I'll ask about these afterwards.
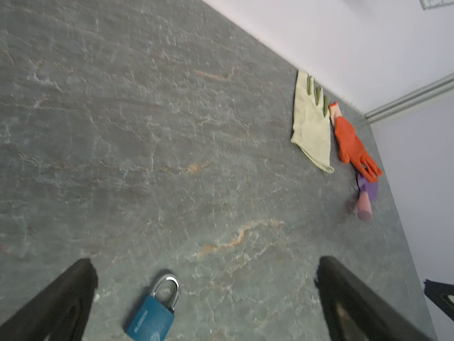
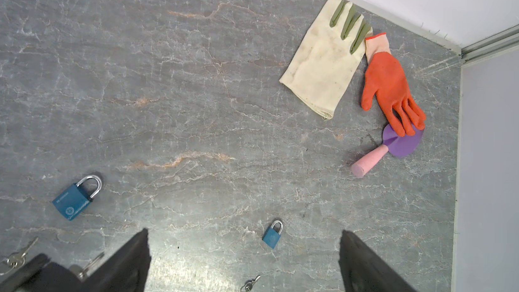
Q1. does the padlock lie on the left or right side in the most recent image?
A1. left

